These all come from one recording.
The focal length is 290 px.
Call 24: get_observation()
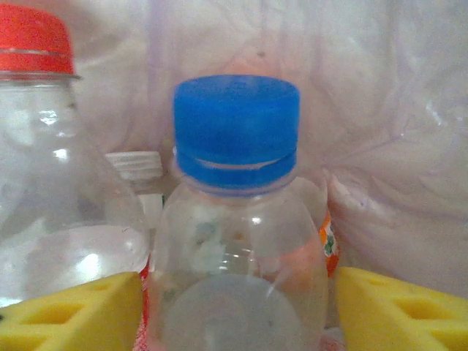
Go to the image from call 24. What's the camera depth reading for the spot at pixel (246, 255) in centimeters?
8.8cm

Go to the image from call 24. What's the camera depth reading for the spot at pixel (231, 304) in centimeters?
8.5cm

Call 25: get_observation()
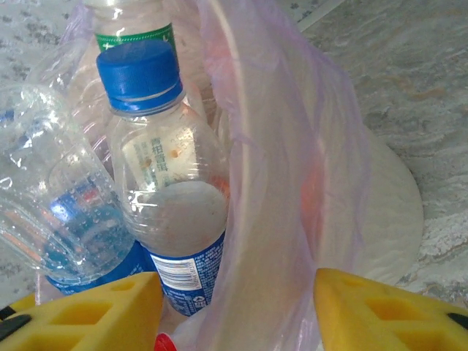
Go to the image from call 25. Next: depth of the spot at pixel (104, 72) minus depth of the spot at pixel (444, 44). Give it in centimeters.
-20.6cm

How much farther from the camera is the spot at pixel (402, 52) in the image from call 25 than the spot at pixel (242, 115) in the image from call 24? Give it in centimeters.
26.2cm

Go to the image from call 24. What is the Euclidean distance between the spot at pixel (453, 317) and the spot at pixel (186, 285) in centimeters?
6.8cm

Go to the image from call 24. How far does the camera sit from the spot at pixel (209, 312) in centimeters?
8.5cm

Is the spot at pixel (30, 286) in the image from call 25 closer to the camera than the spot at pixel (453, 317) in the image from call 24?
No

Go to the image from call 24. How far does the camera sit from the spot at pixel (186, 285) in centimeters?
8.9cm

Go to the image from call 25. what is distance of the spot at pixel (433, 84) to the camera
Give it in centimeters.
31.3cm

